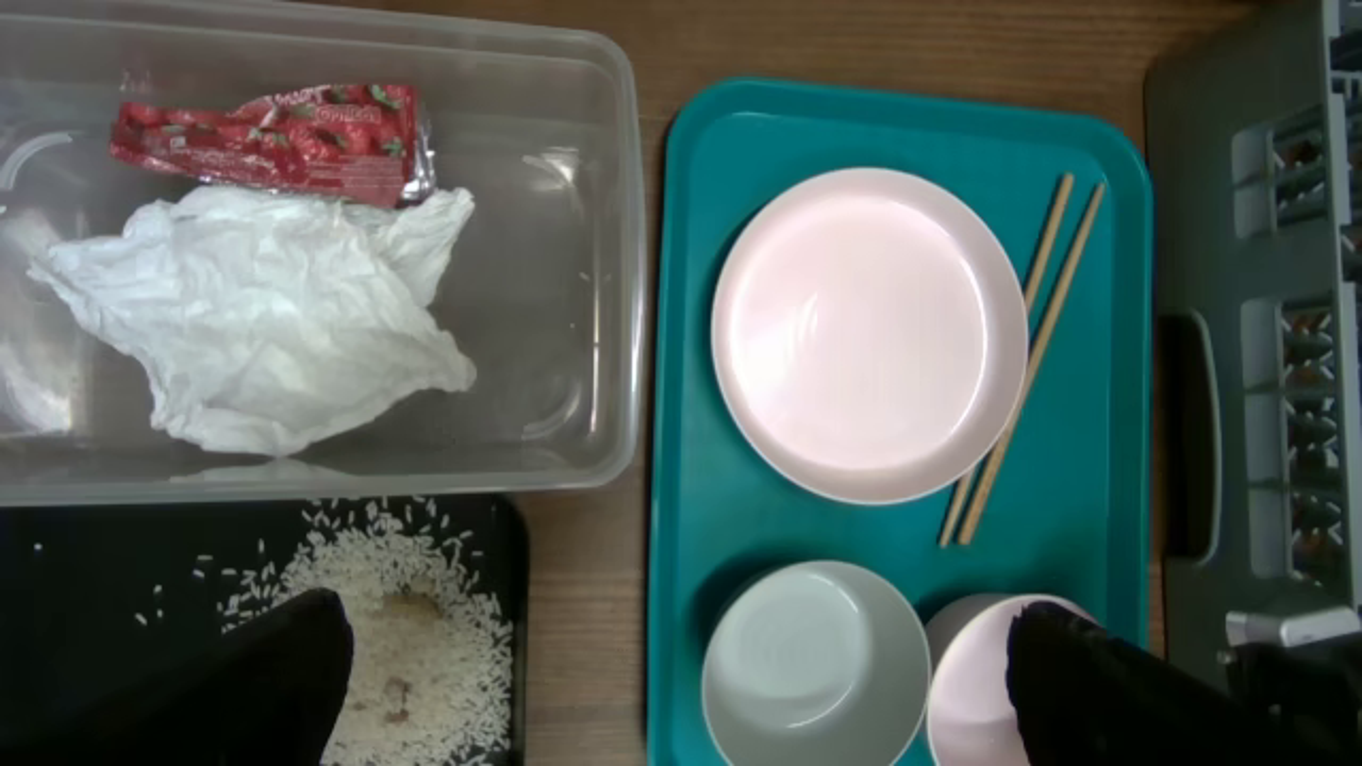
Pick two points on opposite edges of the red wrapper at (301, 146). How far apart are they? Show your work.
Actual size ~ 12.8 cm
Edge pixels: (111, 146), (416, 146)
Size in pixels = 416 - 111 = 305 px
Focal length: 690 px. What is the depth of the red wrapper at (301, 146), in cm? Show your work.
Distance = focal length * actual size / size in pixels = 690 * 12.8 / 305 = 29.0 cm
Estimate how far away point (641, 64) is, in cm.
39.0
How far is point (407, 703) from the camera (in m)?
0.353
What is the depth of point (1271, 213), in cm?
37.4
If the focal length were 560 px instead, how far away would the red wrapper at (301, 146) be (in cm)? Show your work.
Distance = focal length * actual size / size in pixels = 560 * 12.8 / 305 = 23.5 cm
